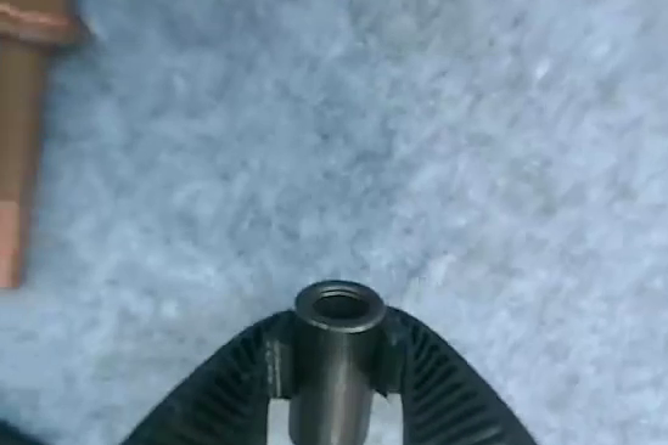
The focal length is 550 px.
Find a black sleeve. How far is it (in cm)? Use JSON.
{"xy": [334, 366], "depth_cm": 11.2}
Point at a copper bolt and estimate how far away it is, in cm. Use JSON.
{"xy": [23, 119], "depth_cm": 11.6}
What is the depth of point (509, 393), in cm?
15.1
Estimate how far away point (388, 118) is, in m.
0.120
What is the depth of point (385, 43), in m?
0.112
